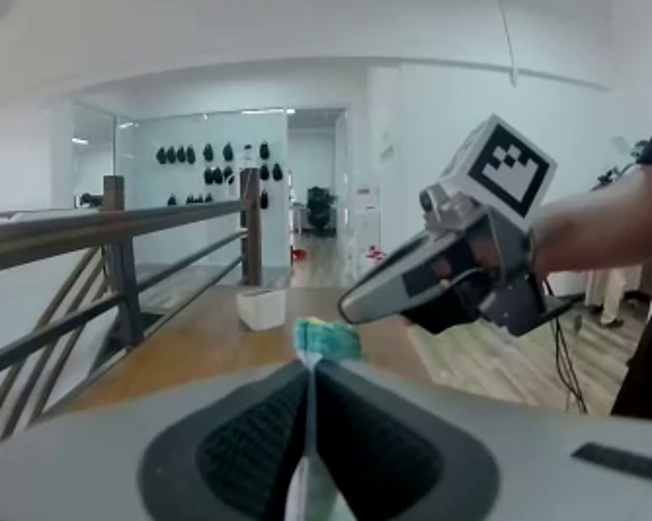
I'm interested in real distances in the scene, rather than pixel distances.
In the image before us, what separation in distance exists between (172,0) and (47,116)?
1.925 m

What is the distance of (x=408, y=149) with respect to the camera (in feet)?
7.168

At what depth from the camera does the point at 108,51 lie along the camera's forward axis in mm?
1880

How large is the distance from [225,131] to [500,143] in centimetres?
440.7

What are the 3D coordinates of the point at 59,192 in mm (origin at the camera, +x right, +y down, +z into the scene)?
(-3004, -675, 2509)

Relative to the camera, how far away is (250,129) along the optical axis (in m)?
3.876

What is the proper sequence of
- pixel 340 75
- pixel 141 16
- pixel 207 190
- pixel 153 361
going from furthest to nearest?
1. pixel 207 190
2. pixel 340 75
3. pixel 141 16
4. pixel 153 361

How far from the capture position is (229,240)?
5.767 feet

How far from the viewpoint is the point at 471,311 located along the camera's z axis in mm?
239

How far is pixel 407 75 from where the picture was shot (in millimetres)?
2051

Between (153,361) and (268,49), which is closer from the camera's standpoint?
(153,361)

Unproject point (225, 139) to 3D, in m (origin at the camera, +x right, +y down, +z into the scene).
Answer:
(-1.476, -1.760, 3.898)

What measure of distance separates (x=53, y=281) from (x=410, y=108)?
313.9cm

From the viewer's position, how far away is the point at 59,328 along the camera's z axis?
1.658 ft

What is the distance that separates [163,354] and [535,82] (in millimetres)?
3206

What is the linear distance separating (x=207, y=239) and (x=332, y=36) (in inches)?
128.02

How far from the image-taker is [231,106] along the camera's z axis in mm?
3759

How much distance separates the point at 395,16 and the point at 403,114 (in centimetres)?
85.5

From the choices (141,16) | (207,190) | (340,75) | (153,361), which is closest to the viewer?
(153,361)

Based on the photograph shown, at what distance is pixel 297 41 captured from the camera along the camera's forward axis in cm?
193.3

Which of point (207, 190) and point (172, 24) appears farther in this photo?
point (207, 190)

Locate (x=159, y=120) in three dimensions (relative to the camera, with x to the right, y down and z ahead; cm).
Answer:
(-260.5, -214.0, 380.5)
